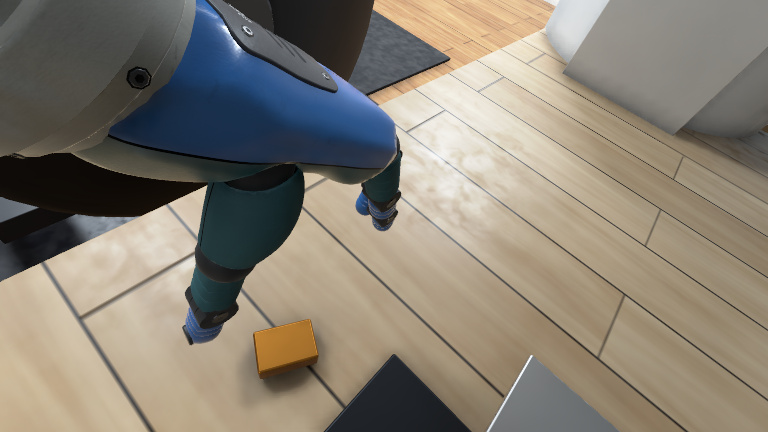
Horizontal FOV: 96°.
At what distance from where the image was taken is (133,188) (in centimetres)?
67.0

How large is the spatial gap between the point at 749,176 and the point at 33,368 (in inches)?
39.10

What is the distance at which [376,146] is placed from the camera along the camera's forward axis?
12.7 centimetres

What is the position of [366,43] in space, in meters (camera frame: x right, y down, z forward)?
(-0.109, -1.079, 2.166)

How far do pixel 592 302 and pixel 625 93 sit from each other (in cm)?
50.8

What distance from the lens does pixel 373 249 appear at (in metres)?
0.358

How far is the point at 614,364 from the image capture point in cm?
33.5

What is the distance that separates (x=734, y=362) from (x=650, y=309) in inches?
3.59

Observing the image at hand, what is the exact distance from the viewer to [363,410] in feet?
0.842

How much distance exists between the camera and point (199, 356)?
26.5 cm

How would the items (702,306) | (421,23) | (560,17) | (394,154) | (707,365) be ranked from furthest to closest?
(421,23) → (560,17) → (702,306) → (707,365) → (394,154)

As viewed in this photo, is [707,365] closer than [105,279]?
No

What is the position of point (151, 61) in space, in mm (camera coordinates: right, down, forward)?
(-41, -27, 62)

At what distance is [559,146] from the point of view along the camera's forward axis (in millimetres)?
552

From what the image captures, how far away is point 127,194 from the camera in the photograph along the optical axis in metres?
0.669

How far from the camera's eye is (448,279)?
0.355 m

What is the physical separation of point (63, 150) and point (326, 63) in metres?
0.855

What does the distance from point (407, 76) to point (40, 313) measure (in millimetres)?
2018

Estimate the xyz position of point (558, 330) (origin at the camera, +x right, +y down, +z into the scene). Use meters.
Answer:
(0.174, 0.114, 0.345)

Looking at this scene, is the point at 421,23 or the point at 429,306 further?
the point at 421,23

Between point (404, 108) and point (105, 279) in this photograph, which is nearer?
point (105, 279)

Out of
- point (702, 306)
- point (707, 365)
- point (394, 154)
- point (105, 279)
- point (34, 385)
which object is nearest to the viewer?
point (394, 154)

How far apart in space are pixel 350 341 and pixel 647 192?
1.659 ft
